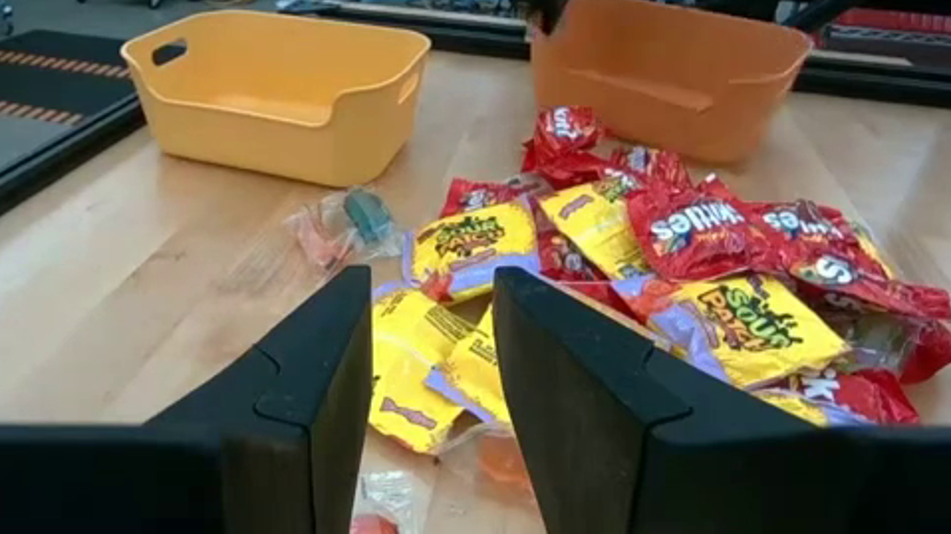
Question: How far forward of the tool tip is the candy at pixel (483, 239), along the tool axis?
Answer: Around 21.8 centimeters

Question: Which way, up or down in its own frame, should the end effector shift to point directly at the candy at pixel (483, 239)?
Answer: Down

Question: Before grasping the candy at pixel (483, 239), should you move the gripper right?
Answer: Yes

